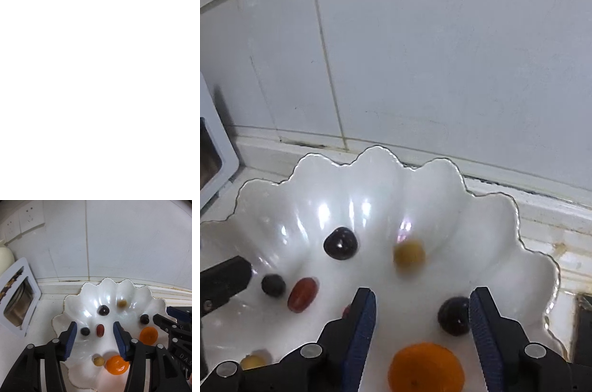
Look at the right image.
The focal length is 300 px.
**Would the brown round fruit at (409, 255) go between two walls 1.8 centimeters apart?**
No

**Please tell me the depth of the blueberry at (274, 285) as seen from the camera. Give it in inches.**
9.0 inches

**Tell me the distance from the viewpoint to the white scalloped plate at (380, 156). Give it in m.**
0.253 meters

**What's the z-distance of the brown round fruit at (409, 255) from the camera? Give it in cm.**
24.7 centimeters

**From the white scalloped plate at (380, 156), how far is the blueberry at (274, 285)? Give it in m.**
0.147 meters

